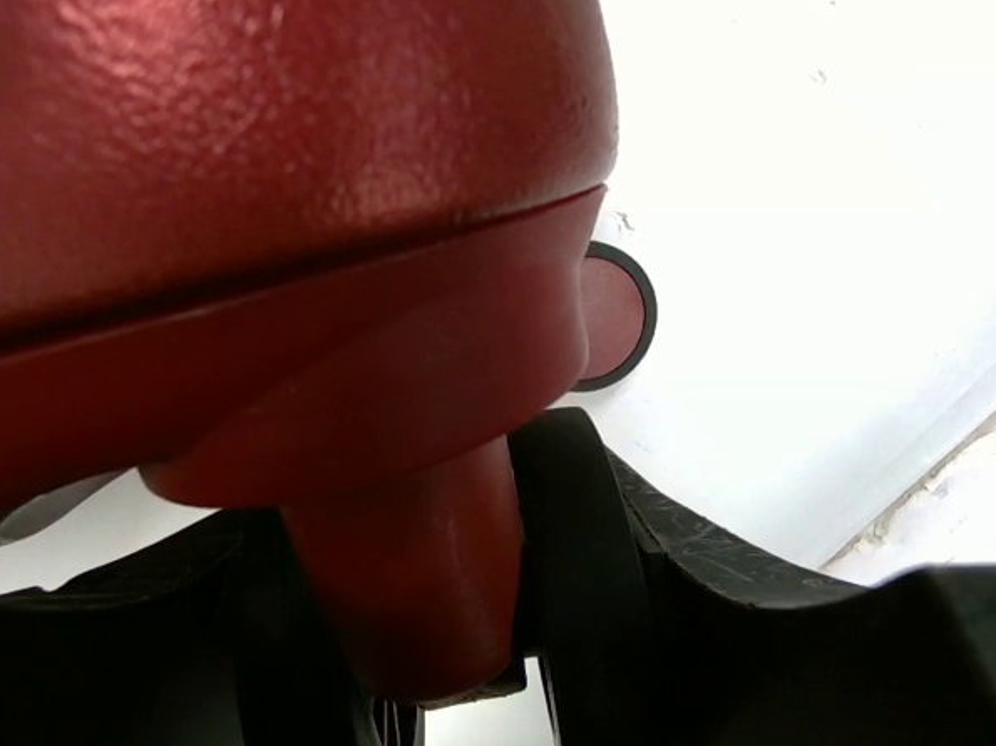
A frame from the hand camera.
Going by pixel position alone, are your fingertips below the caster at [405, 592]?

No.

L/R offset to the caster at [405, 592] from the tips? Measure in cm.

Left 0.6 centimeters.

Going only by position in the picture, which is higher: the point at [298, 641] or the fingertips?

The fingertips.

